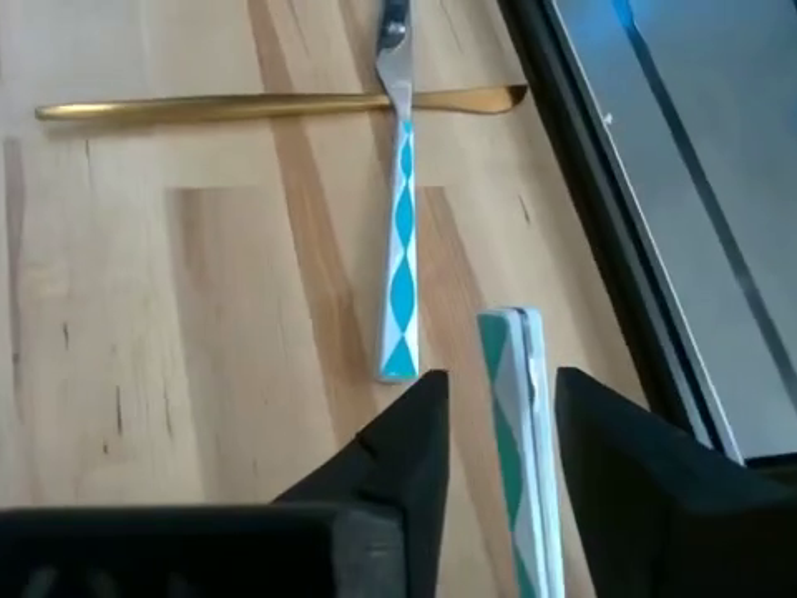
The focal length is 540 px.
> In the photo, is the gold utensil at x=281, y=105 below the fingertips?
no
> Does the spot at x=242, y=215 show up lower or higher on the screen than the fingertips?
higher
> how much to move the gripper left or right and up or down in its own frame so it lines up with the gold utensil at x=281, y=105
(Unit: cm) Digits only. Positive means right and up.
[-8.5, 5.3]
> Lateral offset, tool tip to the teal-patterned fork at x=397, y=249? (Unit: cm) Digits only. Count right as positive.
-3.4
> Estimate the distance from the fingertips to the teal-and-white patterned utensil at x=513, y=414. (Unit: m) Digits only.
0.005
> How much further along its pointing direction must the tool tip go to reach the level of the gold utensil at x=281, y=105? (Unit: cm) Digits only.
14.6
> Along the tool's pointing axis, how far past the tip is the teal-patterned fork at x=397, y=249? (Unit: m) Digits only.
0.116
